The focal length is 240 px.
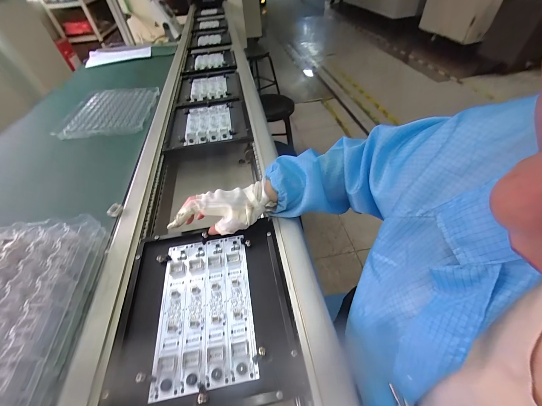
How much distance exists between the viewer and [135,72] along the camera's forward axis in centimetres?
129.5

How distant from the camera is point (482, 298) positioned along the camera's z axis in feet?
0.586

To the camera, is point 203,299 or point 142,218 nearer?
point 203,299

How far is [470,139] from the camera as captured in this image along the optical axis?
0.706 ft

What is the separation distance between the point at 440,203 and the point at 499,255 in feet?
0.232

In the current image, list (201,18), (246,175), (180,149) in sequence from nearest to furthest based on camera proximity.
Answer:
(180,149) < (246,175) < (201,18)

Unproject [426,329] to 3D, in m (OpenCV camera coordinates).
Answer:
(0.138, 0.112, 0.210)

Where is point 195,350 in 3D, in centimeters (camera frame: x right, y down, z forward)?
(-9.6, 18.8, 30.2)

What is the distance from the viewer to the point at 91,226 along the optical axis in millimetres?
389

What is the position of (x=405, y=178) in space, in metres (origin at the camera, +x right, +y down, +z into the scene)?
(0.170, -0.031, 0.300)

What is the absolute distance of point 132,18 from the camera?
1818 millimetres

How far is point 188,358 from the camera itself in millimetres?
299

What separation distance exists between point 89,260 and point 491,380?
48.7 cm

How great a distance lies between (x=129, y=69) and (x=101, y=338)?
141.7 cm

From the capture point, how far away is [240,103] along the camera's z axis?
0.750m

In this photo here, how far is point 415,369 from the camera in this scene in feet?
0.704

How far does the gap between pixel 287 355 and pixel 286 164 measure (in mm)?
280

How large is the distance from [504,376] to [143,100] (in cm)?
96.3

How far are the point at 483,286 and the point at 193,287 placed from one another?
1.113ft

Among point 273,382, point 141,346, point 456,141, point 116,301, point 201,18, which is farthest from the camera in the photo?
point 201,18

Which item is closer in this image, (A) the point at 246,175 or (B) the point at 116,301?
(B) the point at 116,301

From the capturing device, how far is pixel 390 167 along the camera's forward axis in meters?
0.339

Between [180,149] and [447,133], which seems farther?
[180,149]
